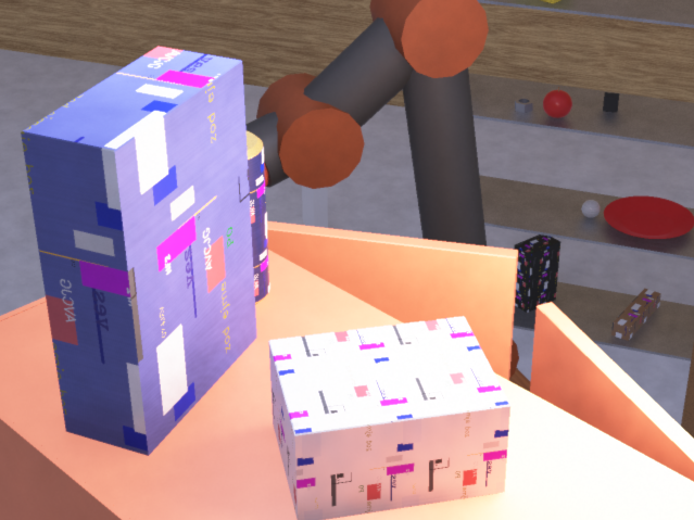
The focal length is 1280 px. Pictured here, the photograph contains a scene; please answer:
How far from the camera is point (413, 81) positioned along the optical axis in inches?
53.36

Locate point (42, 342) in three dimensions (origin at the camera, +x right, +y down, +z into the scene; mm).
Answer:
(-228, 62, 966)

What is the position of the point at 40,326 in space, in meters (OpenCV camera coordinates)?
(-0.234, 0.051, 0.985)

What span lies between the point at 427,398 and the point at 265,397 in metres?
0.161

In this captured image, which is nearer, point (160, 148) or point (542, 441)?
point (160, 148)

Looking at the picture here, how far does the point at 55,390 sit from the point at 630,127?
2.118m

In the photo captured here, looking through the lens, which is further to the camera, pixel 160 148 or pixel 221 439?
pixel 221 439

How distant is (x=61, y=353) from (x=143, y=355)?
2.38 inches

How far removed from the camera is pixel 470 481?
80.2 centimetres

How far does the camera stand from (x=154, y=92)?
31.80 inches

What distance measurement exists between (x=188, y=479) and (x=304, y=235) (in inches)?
13.01

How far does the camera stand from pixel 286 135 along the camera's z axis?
1.357 m

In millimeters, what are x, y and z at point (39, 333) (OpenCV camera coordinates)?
(-232, 56, 976)

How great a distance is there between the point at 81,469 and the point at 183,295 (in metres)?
0.130

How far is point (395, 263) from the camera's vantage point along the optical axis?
110.0 cm

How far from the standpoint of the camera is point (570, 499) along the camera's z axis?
2.646 feet

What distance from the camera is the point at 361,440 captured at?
767 mm

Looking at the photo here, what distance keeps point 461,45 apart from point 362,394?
617mm

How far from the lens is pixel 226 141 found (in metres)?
0.858

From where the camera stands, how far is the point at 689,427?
2563mm
